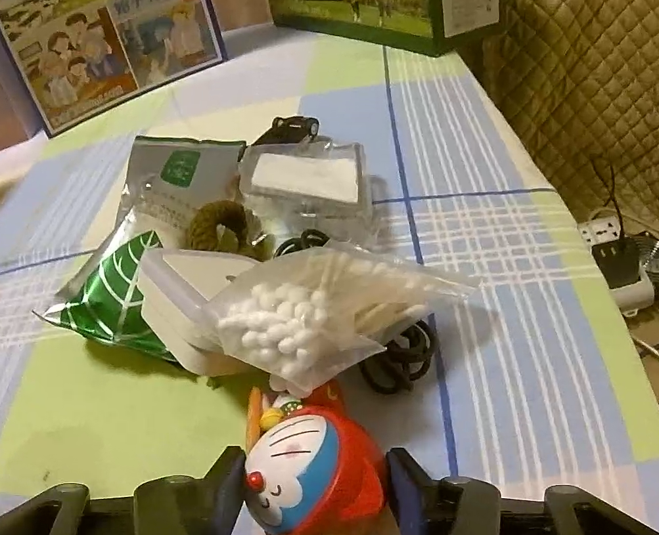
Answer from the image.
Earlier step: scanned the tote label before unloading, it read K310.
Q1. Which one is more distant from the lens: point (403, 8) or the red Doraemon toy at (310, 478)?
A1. point (403, 8)

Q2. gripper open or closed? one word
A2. Closed

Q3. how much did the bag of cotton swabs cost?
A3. Can't tell the price of the swabs from a photo.

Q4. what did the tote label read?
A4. The tote label read K310.

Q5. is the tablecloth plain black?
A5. No, it's a multicolour check.

